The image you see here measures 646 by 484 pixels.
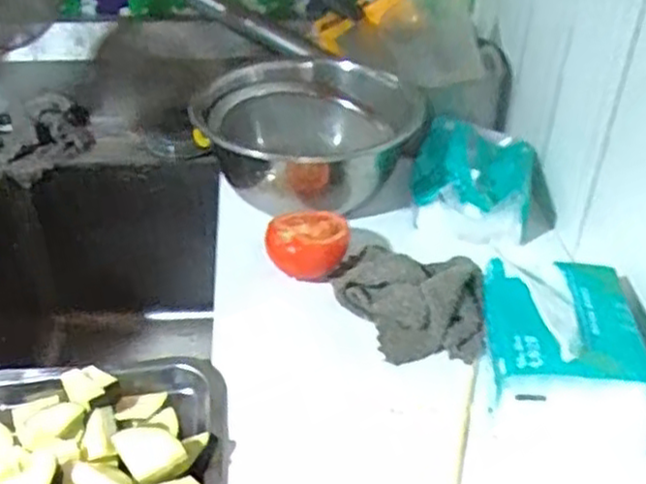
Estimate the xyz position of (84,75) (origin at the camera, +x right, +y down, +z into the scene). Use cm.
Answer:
(-27.1, -19.0, 84.6)

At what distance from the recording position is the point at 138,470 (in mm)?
441

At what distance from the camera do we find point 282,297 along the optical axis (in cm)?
60.0

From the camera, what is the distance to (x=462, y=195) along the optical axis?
0.66 meters

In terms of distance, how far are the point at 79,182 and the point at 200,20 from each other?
0.759ft

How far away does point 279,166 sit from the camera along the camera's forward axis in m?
0.63

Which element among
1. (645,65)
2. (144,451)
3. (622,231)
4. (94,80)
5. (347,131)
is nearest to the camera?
(144,451)

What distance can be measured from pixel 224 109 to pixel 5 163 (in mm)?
263

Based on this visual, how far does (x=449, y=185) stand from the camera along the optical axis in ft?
2.14

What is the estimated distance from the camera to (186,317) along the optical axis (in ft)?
3.09

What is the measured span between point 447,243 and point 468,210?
3.7cm

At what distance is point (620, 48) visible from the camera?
531 millimetres

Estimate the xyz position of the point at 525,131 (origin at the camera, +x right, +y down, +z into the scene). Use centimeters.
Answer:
(19.8, -10.8, 73.0)

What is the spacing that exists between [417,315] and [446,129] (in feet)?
0.74

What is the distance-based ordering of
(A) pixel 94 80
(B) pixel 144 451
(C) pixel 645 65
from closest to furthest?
1. (B) pixel 144 451
2. (C) pixel 645 65
3. (A) pixel 94 80

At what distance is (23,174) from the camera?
0.82 m

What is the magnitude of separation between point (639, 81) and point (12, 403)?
19.37 inches

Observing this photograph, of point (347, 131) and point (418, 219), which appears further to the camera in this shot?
point (347, 131)

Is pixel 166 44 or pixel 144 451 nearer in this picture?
pixel 144 451

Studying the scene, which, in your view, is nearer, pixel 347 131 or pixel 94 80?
pixel 347 131

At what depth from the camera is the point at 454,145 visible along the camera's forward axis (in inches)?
26.29

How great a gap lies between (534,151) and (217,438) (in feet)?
1.36

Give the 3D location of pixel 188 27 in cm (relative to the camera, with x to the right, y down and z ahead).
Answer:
(-14.9, -23.8, 82.4)
